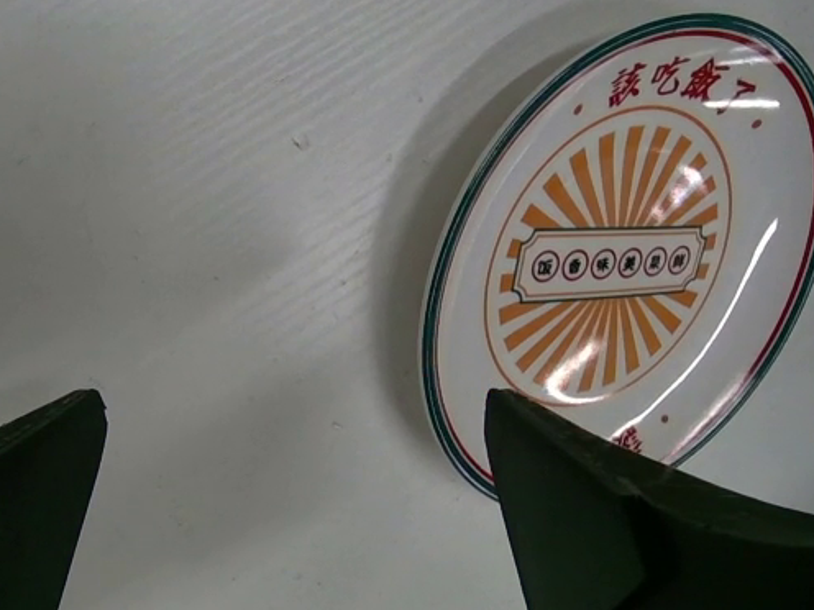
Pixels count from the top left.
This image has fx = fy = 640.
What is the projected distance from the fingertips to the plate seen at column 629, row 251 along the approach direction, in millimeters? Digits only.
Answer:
85
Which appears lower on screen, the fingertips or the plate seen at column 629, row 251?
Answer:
the fingertips
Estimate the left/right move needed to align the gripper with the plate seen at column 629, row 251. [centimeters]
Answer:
11.9 to the right
